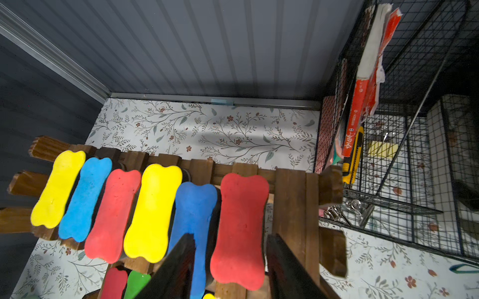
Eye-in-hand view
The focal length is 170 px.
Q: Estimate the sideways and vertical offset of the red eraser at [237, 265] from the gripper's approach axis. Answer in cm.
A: To center the red eraser at [237, 265] on the tool axis, the gripper moves 0.3 cm right and 3.0 cm down.
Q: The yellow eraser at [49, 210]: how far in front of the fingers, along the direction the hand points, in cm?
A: 5.6 cm along the approach axis.
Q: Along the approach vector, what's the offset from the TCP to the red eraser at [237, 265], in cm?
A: 0.5 cm or so.
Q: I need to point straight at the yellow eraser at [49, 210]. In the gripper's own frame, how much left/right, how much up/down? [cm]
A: The gripper should go 17.8 cm left and 3.7 cm down.
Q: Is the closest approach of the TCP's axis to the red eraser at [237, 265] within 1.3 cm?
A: No.
